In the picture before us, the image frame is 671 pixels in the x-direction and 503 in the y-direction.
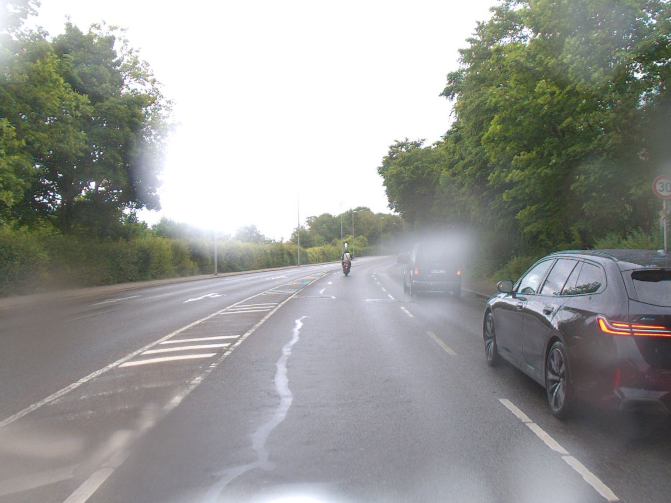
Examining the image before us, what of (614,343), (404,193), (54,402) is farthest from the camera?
(404,193)

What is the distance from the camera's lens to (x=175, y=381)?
7.52 m

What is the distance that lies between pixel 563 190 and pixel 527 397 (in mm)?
15841

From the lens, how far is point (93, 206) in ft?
118

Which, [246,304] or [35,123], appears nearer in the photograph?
[246,304]

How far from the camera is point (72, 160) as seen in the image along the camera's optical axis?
30.0 m

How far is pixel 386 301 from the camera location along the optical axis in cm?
1918

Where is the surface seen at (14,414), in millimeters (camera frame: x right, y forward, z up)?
(-2744, 6062, -1324)

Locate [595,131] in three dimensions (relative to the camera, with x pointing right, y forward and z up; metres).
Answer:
(7.58, 20.46, 3.35)

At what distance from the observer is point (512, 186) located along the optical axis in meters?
23.4

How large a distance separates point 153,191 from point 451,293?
18964mm

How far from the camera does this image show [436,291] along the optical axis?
24.3 m

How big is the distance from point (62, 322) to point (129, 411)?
30.1 feet

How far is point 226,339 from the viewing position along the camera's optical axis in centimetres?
1089

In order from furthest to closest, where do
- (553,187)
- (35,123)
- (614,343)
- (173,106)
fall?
(173,106), (35,123), (553,187), (614,343)

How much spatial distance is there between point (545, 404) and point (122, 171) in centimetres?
2714

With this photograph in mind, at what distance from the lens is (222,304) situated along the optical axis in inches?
704

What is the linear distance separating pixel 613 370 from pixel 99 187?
3615cm

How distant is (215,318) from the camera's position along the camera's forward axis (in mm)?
14315

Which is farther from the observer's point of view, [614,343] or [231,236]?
[231,236]

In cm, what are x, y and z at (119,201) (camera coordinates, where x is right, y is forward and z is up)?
(-1118, 3652, 249)

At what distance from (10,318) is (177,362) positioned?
8.65 metres

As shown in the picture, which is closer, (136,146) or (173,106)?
(136,146)
